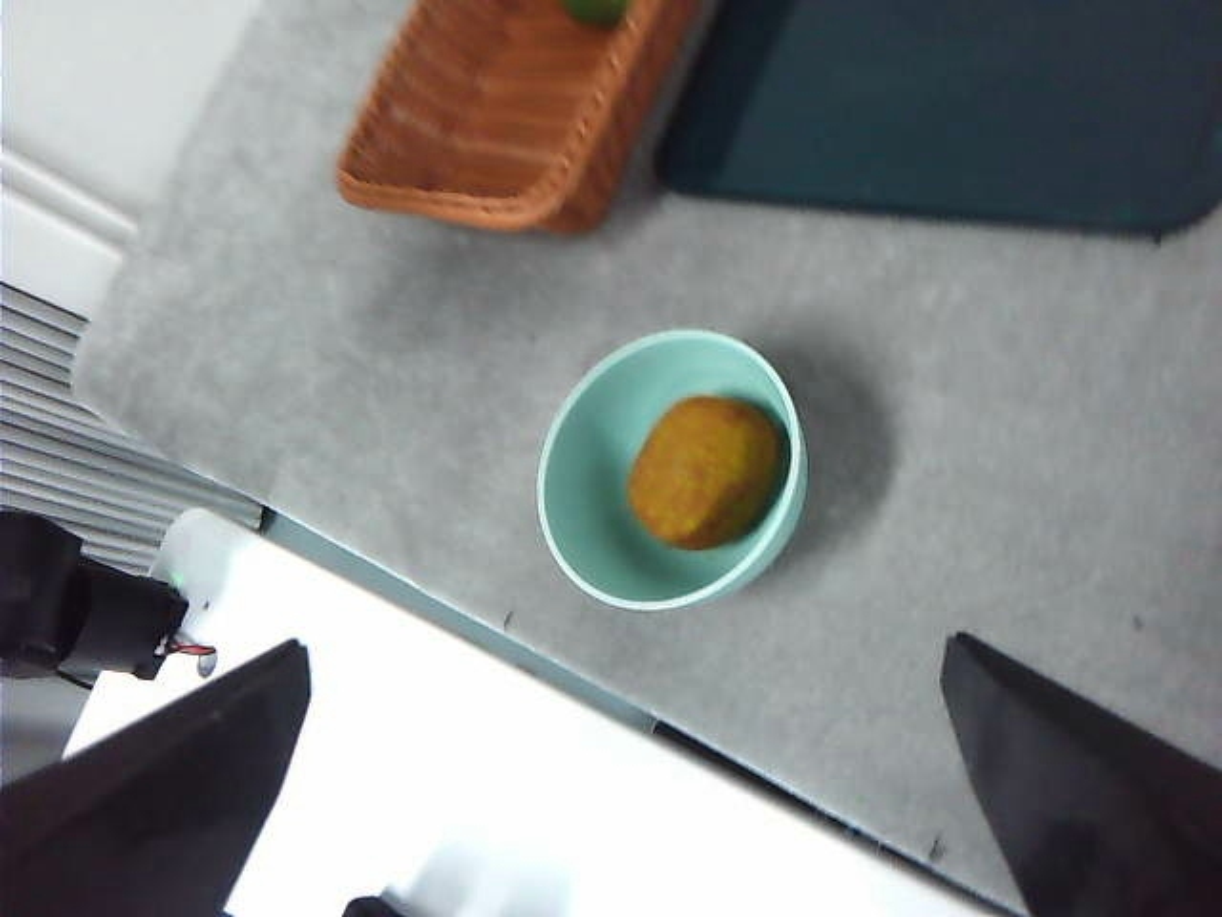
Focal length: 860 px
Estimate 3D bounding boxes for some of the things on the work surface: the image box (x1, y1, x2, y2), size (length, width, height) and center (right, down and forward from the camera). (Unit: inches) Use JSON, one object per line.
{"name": "mint green bowl", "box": [537, 331, 808, 611], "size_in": [4.6, 4.5, 2.2], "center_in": [1.3, 0.4, 14.7]}

